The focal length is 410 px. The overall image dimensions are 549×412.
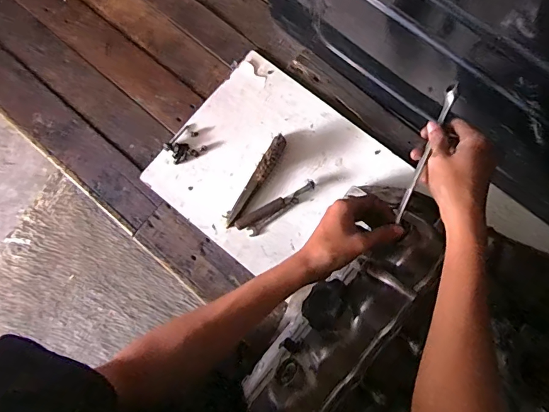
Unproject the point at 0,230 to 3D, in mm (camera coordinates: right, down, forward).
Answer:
(-1041, 94, 1553)

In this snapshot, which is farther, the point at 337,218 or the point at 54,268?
the point at 54,268

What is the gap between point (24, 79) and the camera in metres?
0.874

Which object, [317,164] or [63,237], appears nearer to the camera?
[317,164]

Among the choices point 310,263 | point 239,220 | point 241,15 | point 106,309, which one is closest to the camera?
point 310,263

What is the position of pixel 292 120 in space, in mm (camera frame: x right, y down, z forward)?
(36, -174, 830)

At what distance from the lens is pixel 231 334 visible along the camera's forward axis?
0.464 meters

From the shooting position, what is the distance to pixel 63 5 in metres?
0.918

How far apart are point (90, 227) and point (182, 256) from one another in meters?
0.829

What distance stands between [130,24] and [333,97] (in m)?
0.484

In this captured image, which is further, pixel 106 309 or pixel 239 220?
pixel 106 309

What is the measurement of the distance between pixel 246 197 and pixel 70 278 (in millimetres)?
965

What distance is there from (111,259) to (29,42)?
76.5 cm

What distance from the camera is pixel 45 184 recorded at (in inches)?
58.63

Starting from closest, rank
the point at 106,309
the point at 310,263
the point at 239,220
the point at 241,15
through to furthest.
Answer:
the point at 310,263
the point at 239,220
the point at 241,15
the point at 106,309

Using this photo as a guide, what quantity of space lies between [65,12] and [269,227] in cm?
67.0

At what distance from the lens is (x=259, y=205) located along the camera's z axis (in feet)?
2.583

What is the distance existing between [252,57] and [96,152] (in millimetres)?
377

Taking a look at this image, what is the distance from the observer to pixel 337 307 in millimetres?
475

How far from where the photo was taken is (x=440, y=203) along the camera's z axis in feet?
1.367

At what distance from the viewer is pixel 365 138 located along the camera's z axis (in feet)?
2.697

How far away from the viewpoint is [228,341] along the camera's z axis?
46.4 centimetres

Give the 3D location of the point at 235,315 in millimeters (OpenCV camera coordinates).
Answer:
(-44, 123, 460)
